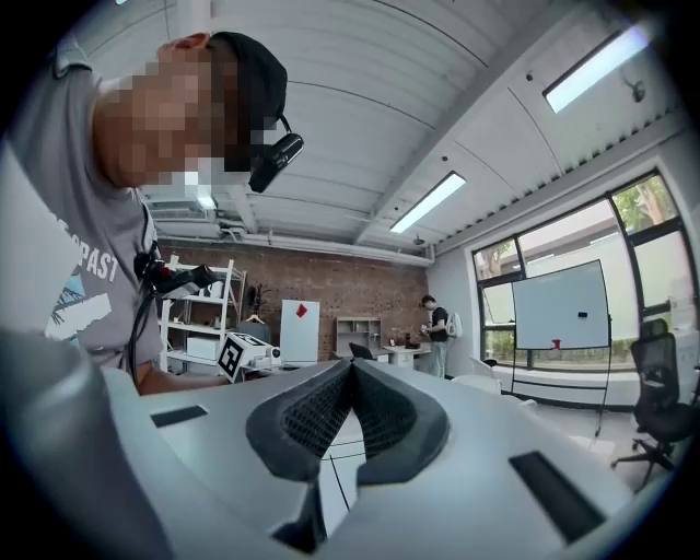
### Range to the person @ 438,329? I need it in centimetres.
251.9

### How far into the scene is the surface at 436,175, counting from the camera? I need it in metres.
1.643

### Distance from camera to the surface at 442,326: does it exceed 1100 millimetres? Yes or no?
Yes

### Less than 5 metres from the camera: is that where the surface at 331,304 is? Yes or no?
Yes

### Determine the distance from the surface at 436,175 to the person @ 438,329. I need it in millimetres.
2289

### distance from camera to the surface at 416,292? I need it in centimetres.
368.2

